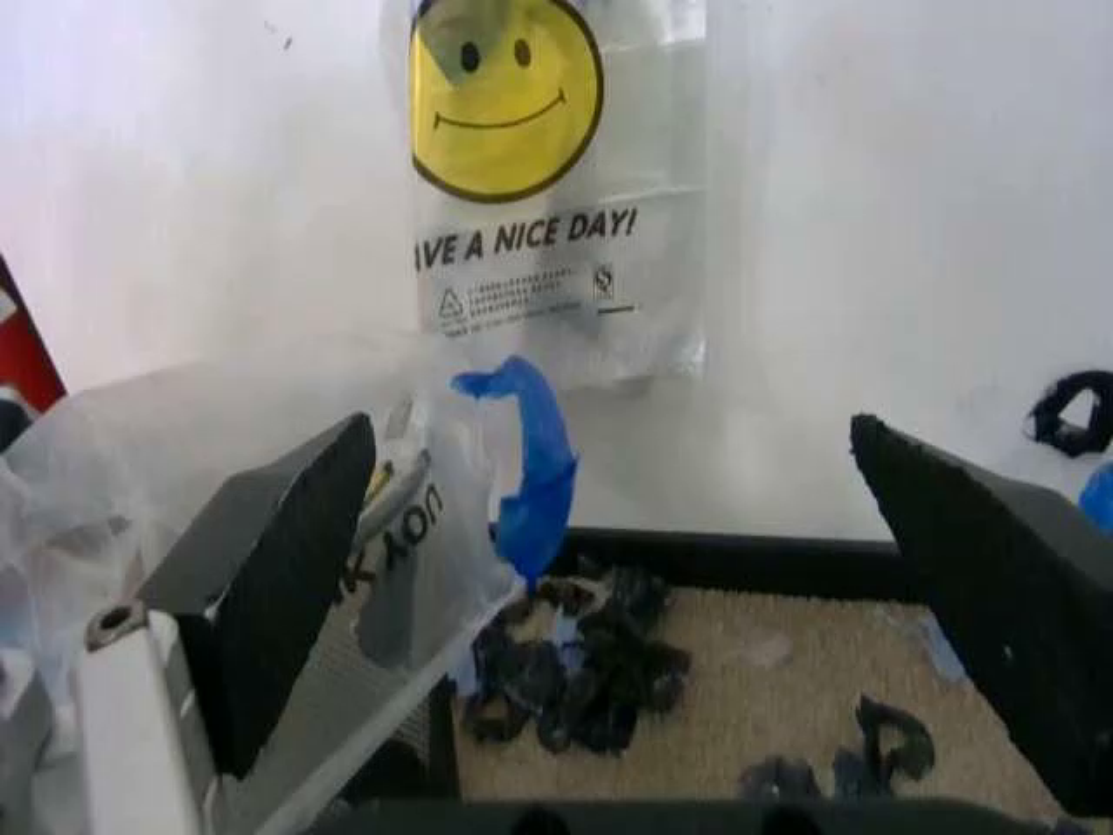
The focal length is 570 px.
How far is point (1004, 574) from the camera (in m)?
0.08
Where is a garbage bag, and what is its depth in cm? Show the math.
Pixel: (541, 174)
Opposite edges: (413, 193), (705, 193)
Apparent size = 705 - 413 = 292 px
Actual size ≈ 22.2 cm
Depth = focal length · actual size / apparent size = 570 · 22.2 / 292 = 43.3 cm
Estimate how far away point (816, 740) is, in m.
0.45
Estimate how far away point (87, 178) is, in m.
0.64
